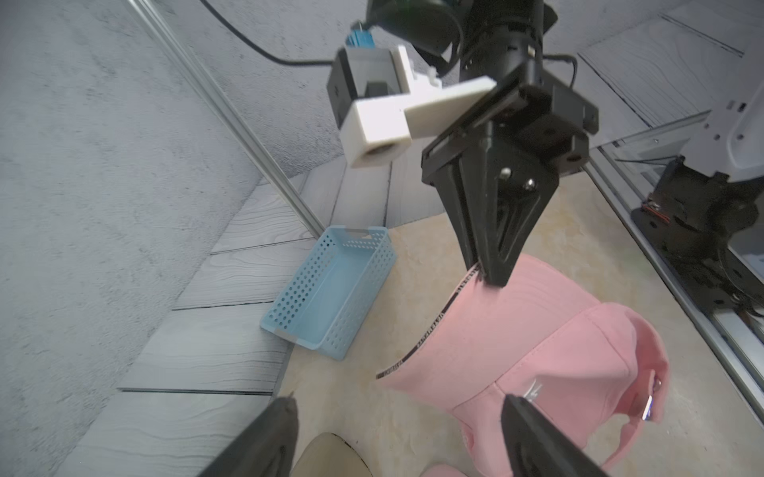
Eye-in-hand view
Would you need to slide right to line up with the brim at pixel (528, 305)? yes
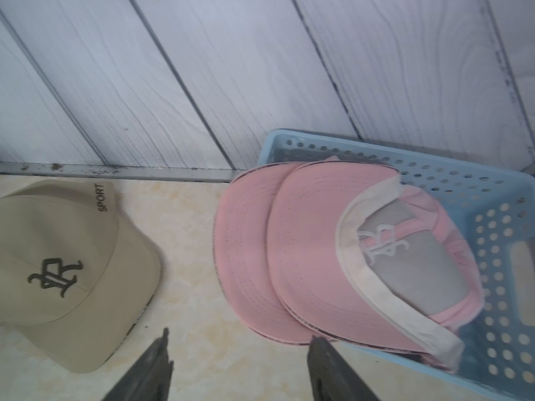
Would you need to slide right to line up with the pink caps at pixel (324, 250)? yes
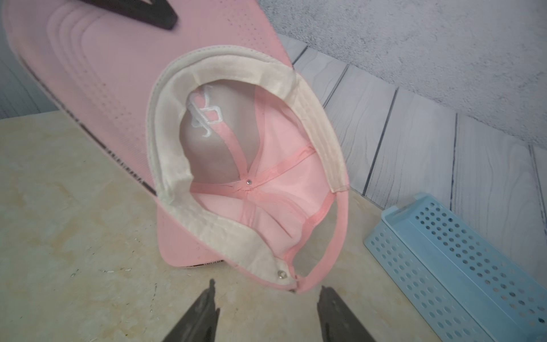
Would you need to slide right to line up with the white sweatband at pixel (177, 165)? no
